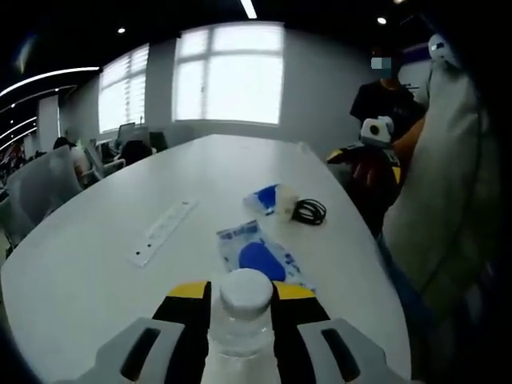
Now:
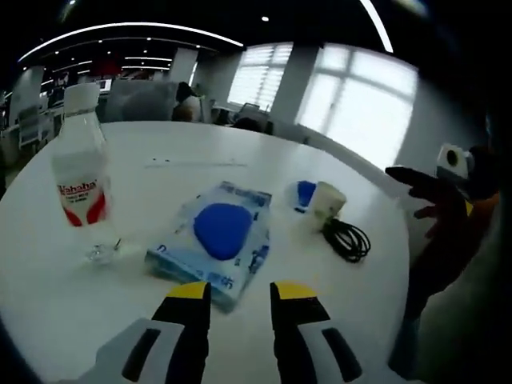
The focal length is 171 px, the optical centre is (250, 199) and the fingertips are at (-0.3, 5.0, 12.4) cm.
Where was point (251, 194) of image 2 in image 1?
[245, 229]
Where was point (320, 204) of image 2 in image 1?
[287, 204]
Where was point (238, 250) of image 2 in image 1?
[283, 267]
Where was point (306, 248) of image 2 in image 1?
[299, 236]
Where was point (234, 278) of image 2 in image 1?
[301, 282]
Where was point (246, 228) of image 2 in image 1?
[269, 252]
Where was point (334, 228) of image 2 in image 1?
[296, 210]
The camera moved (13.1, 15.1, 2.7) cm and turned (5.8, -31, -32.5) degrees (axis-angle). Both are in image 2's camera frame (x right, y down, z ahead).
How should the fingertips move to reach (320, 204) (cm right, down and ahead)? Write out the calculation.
In image 1: (287, 204)
Lens distortion: small
Without the rotation = (287, 204) rotated by (-5.8, 31, 32.5) degrees = (387, 283)
Parallax in y = 283 - 204 = 79 px
Pixels from centre = 283 - 199 = 84 px
Depth = (focal length * move down - pixels from centre * move ahead) / parallax = (171 * 15.1 - 84 * 2.7) / 79 = (2582.1 - 226.8) / 79 = 2355.3 / 79 = 29.8 cm
Right of the camera ~ 13.0 cm
Down from the camera ~ 0.9 cm
From the fingertips = (right, down, depth) - fingertips = (13.0, 0.9, 29.8) - (-0.3, 5.0, 12.4) = (13.3, -4.1, 17.4) cm
Between the fingers? no
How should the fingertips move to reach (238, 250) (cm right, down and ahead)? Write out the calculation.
In image 1: (283, 267)
Lens distortion: small
Without the rotation = (283, 267) rotated by (-5.8, 31, 32.5) degrees = (334, 345)
Parallax in x = 334 - 238 = 96 px
Pixels from centre = 334 - 250 = 84 px
Depth = (focal length * move right - pixels from centre * move ahead) / parallax = (171 * 13.1 - 84 * 2.7) / 96 = (2240.1 - 226.8) / 96 = 2013.3 / 96 = 21.0 cm
Right of the camera ~ -1.4 cm
Down from the camera ~ 6.4 cm
From the fingertips = (right, down, depth) - fingertips = (-1.4, 6.4, 21.0) - (-0.3, 5.0, 12.4) = (-1.1, 1.4, 8.6) cm
Between the fingers? no
